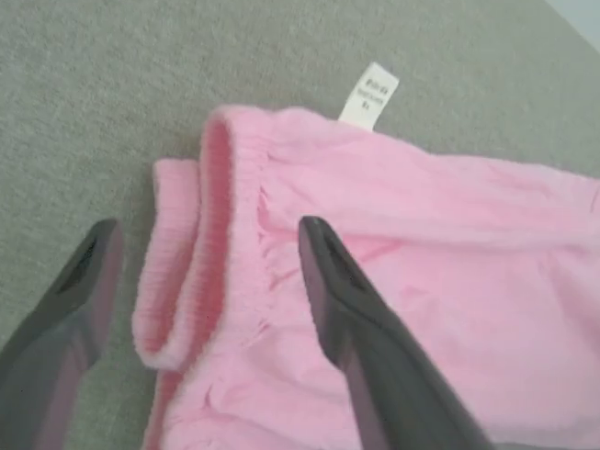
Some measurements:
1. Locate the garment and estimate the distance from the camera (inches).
column 435, row 271, 9.8 inches
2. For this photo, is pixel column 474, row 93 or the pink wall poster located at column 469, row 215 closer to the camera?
No pink wall poster in view
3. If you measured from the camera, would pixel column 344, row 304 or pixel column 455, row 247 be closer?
Pixel column 344, row 304
